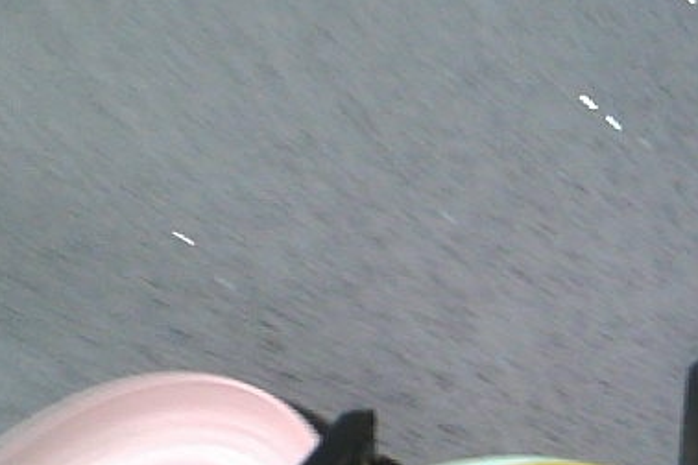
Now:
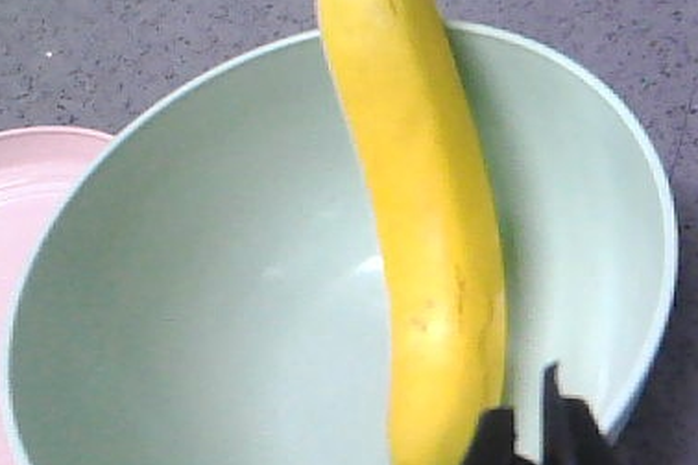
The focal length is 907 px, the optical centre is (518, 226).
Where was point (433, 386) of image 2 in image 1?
out of view
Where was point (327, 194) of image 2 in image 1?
out of view
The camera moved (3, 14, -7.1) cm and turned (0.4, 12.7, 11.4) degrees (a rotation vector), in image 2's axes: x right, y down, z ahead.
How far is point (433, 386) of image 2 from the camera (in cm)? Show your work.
In image 1: out of view, so can't triangulate
Depth: about 28.6 cm
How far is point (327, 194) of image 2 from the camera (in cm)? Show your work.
In image 1: out of view, so can't triangulate
Depth: about 35.4 cm
